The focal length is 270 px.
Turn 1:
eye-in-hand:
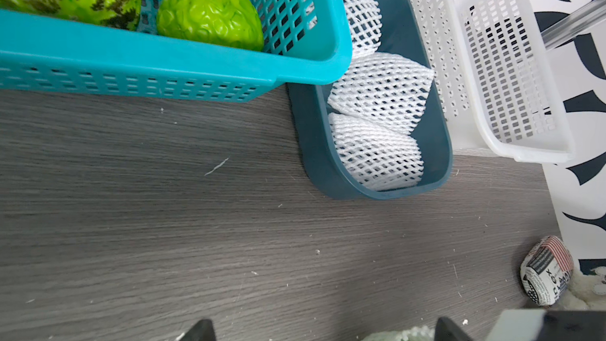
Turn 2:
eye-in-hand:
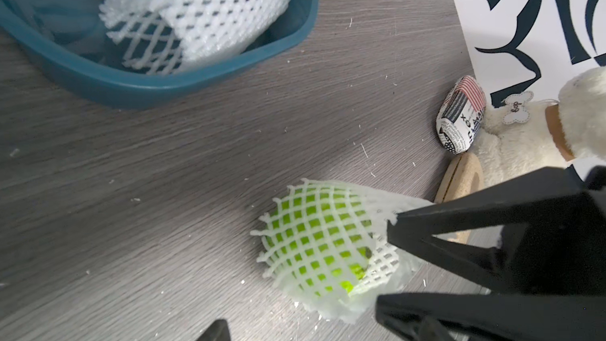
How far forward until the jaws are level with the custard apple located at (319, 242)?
The along-axis distance from the fingertips to the custard apple located at (319, 242) works out to 5.8 centimeters.
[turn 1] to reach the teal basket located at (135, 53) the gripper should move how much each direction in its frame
Expressed in the hand's own frame, the displacement to the teal basket located at (135, 53) is 7.5 centimeters to the left, 8.2 centimeters up and 5.7 centimeters forward.
